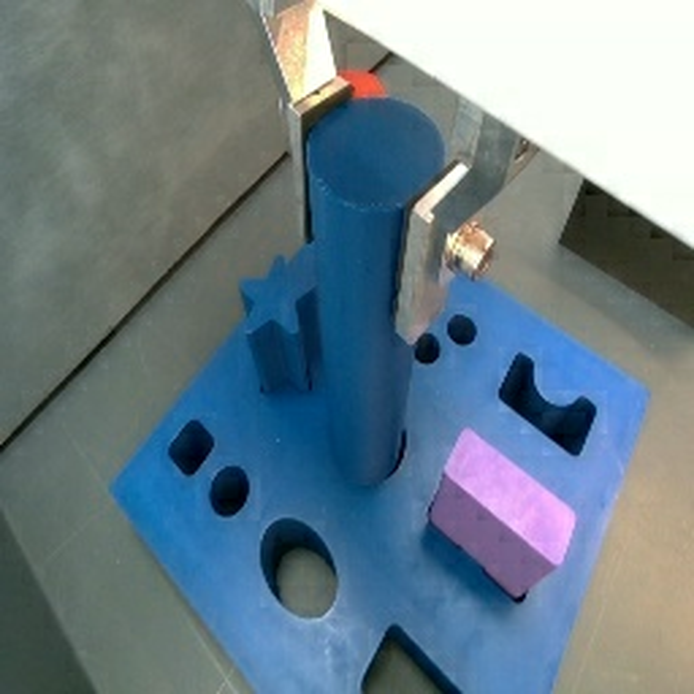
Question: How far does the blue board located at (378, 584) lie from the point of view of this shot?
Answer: ~214 millimetres

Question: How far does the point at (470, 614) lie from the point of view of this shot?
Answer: ~206 millimetres

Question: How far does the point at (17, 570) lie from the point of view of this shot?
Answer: ~265 millimetres

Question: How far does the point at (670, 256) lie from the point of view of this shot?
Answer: ~309 millimetres

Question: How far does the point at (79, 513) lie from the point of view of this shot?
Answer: ~288 millimetres

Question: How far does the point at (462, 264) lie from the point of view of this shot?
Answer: ~114 millimetres

